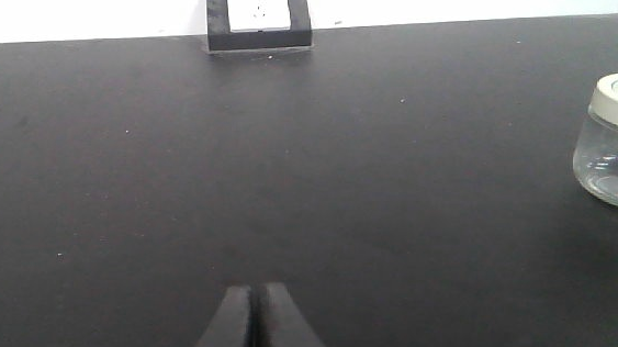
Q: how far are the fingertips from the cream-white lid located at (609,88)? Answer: 38 centimetres.
